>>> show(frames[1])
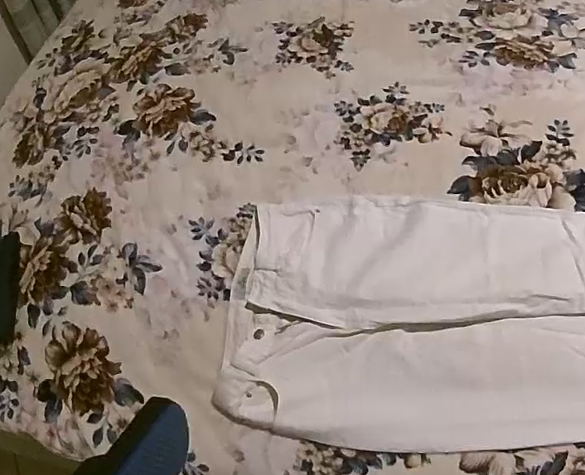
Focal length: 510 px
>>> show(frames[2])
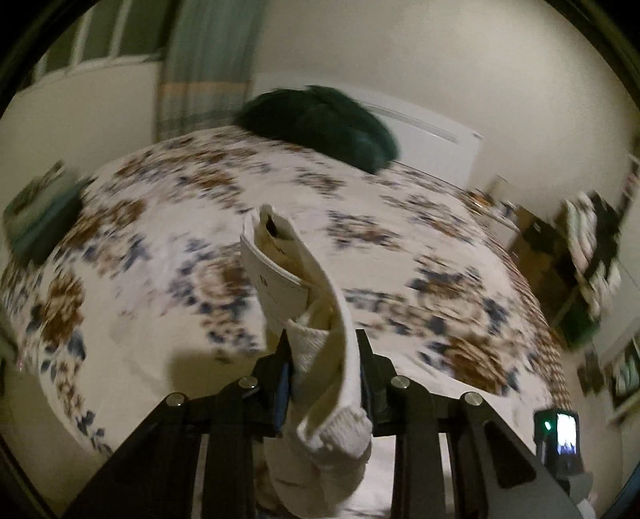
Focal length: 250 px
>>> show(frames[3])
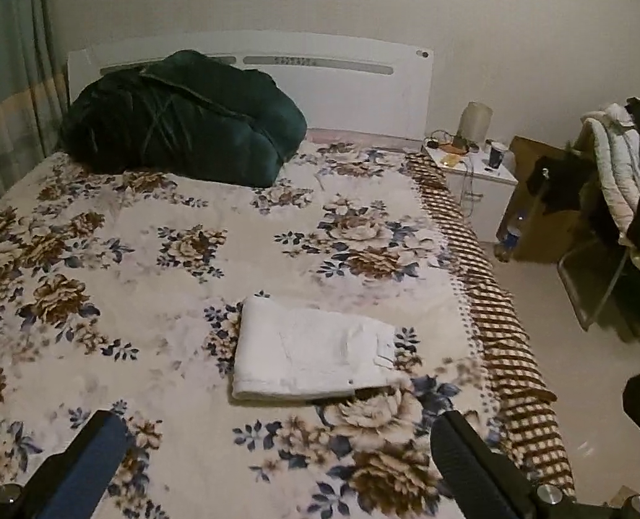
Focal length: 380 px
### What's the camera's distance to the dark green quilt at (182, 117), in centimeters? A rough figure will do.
117 centimeters

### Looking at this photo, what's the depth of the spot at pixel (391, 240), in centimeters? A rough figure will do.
106 centimeters

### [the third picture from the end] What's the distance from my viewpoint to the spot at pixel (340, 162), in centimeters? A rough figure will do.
88 centimeters

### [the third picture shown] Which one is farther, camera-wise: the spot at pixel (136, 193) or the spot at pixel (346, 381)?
the spot at pixel (136, 193)

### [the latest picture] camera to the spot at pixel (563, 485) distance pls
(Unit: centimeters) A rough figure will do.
53 centimeters

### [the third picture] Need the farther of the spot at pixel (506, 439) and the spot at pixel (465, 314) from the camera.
the spot at pixel (465, 314)

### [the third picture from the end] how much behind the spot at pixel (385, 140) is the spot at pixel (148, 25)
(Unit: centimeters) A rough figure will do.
35 centimeters

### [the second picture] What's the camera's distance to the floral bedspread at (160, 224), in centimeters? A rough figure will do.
43 centimeters

